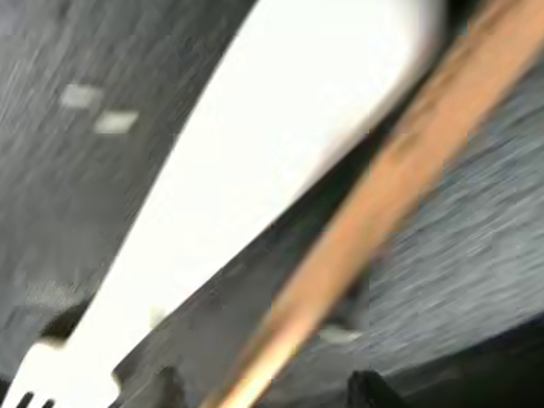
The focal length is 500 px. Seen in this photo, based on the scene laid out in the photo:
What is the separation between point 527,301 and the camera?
94mm

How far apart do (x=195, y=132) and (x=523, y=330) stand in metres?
0.074

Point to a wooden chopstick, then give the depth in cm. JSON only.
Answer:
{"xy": [425, 152], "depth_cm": 7.9}

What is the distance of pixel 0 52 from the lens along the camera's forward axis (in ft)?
0.277

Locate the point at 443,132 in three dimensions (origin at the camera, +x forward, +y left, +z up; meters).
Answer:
(0.077, -0.026, 0.011)

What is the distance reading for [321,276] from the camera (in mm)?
96

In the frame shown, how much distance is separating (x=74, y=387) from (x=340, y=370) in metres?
0.076

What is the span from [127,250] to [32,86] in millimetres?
38

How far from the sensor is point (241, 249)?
0.331ft

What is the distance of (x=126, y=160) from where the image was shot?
0.092m

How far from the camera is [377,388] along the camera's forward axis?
8.2 centimetres

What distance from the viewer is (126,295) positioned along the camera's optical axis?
0.114 m

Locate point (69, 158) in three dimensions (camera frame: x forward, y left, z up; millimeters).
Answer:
(95, 39, 9)

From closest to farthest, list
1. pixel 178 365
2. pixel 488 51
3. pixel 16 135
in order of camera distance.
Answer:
pixel 488 51 → pixel 16 135 → pixel 178 365

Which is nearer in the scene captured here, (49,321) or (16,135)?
(16,135)

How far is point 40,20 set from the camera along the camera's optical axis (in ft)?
0.260

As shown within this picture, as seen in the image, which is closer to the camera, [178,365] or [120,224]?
[120,224]

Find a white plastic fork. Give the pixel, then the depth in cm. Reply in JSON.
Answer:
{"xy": [239, 229], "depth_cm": 9.8}

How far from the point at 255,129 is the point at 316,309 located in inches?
1.53
